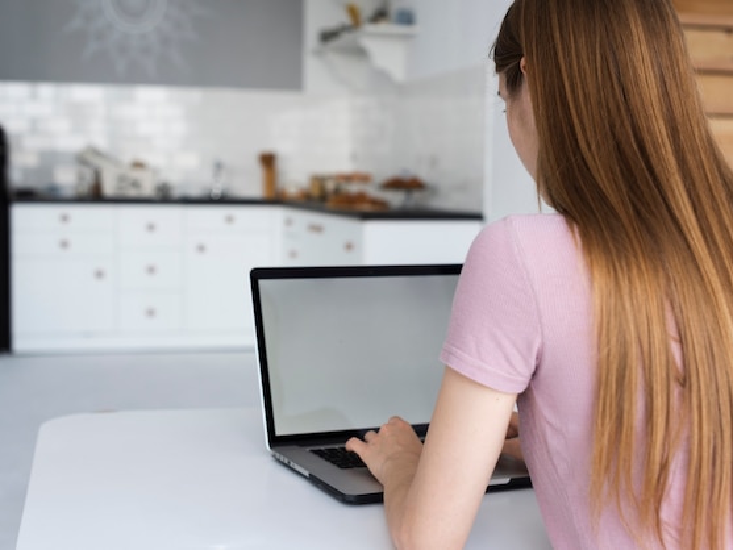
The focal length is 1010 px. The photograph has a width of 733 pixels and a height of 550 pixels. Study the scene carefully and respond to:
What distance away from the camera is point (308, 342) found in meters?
1.41

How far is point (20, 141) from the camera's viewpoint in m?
6.20

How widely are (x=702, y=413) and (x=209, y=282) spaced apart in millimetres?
5251

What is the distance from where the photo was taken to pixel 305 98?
261 inches

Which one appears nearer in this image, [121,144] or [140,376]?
[140,376]

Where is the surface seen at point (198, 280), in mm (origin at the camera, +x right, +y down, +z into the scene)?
(-1000, 35, 5980)

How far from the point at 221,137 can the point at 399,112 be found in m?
1.24

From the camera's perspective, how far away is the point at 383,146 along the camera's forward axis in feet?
20.5

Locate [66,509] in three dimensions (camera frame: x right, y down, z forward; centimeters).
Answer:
(-34, 26, 113)

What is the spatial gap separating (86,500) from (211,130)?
5.49 meters

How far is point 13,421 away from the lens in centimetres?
420

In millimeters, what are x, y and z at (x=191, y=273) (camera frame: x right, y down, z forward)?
(-1037, -12, 5968)

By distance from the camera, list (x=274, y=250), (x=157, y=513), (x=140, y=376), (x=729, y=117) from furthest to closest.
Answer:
(x=274, y=250) > (x=140, y=376) > (x=729, y=117) > (x=157, y=513)

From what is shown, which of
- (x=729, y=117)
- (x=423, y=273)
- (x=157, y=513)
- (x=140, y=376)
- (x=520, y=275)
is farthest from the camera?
(x=140, y=376)

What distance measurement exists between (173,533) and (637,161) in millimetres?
602

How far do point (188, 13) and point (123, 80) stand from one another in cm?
60

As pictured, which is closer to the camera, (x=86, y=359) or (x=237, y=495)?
(x=237, y=495)

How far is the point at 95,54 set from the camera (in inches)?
248

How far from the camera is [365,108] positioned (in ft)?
21.4

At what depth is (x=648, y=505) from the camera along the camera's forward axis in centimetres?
93

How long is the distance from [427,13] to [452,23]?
405 millimetres

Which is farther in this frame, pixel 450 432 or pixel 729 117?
pixel 729 117

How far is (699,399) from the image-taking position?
89 centimetres
